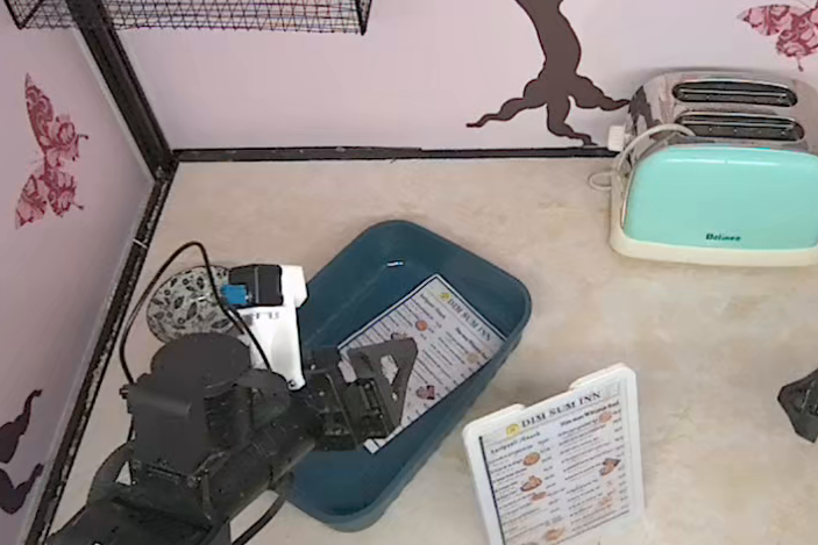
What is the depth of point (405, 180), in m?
1.21
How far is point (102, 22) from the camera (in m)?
1.06
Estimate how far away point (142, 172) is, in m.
1.25
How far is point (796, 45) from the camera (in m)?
1.17
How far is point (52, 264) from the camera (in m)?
1.01
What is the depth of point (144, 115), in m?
1.19
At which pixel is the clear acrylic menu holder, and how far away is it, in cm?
(564, 472), 80.3 cm
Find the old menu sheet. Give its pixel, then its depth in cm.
(557, 474), 80.3 cm
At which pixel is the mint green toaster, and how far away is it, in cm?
(719, 165), 99.4 cm
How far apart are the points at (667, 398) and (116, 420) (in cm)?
63.5
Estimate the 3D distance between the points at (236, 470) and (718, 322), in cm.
66.5
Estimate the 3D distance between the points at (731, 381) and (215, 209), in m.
0.73
